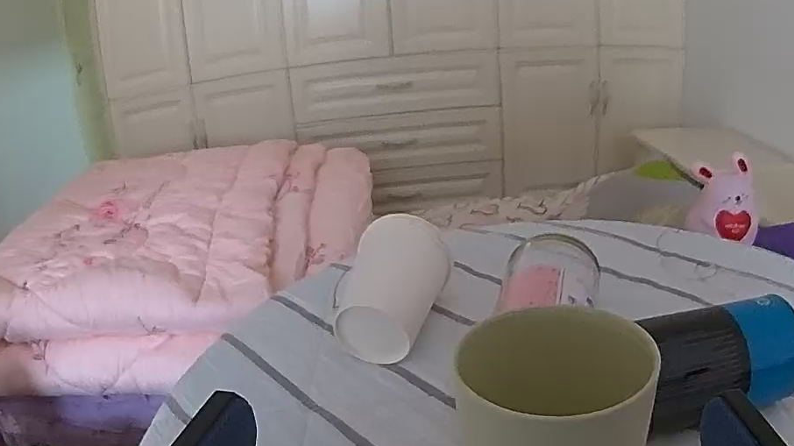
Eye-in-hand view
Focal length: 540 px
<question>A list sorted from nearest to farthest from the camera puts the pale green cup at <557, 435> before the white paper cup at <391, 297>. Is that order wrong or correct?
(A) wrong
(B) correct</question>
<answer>(B) correct</answer>
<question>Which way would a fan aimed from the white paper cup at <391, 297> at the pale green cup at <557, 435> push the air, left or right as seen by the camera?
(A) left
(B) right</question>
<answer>(B) right</answer>
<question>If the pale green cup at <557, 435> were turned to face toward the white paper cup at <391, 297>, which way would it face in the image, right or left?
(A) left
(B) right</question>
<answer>(A) left</answer>
